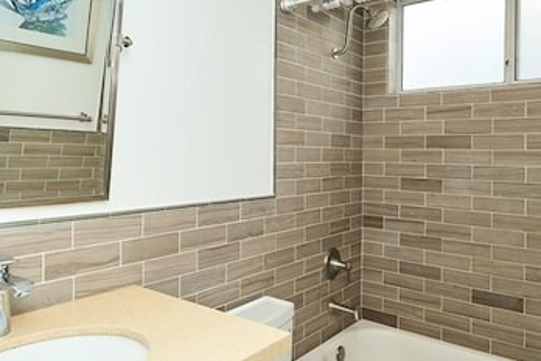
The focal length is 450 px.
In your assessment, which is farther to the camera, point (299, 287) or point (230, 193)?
point (299, 287)

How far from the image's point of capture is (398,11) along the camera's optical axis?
2.69 meters

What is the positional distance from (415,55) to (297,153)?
3.45ft

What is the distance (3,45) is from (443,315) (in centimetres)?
238

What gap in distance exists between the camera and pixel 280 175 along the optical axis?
6.76 feet

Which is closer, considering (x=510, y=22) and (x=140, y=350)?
(x=140, y=350)

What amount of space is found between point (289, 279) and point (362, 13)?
5.30 feet

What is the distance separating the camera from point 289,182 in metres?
2.12

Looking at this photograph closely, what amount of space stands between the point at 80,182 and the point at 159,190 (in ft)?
0.96

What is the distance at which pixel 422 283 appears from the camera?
254cm

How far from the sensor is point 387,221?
264cm

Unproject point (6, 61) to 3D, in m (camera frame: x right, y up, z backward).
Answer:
(-0.69, 0.31, -1.12)

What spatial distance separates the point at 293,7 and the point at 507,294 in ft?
5.76

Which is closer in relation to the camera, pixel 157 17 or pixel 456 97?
pixel 157 17

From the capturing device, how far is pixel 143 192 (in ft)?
4.82

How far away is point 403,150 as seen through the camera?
2566 millimetres

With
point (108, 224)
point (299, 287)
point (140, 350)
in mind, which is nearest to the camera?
point (140, 350)

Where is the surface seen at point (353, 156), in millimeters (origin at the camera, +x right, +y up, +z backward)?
(483, 148, -2630)

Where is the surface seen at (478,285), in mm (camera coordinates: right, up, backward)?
(1063, -531, -2378)

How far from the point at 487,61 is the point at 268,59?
123cm

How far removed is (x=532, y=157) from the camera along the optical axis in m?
2.19

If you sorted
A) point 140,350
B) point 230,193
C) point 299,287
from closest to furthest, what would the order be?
point 140,350
point 230,193
point 299,287

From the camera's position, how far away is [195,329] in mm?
1087
